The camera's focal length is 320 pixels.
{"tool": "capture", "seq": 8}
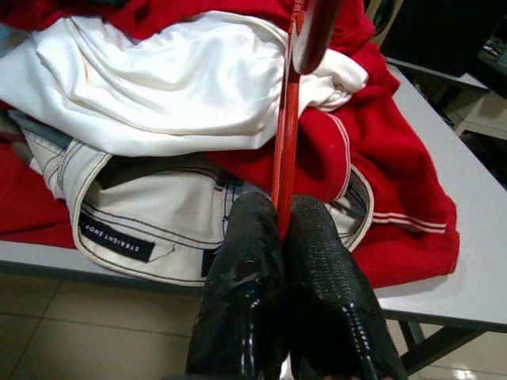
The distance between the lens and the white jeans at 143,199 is 21.8cm.
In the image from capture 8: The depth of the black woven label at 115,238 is 20.5cm.
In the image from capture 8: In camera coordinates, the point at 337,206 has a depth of 25.3cm.
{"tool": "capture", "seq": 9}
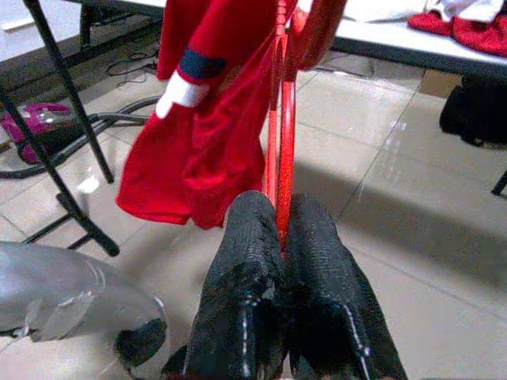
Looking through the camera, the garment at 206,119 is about 33.0cm away.
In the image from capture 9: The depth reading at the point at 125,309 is 44.7cm.
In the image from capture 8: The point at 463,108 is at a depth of 106.2cm.
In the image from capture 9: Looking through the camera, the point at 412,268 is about 96.0cm away.
